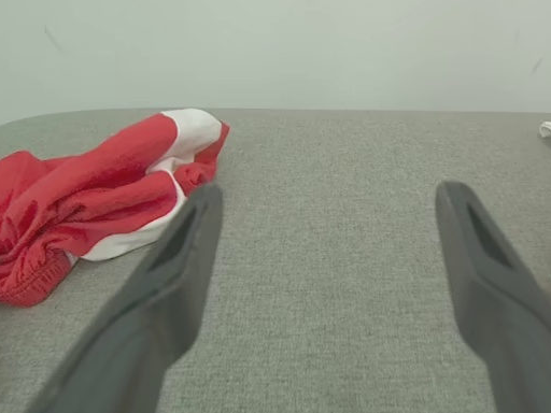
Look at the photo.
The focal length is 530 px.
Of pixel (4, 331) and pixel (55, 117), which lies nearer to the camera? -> Pixel (4, 331).
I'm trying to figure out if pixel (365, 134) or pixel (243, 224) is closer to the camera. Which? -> Pixel (243, 224).
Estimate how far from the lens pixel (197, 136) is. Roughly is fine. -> 340 millimeters.
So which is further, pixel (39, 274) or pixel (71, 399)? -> Pixel (39, 274).
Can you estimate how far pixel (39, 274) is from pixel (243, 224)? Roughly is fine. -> 112 millimeters.
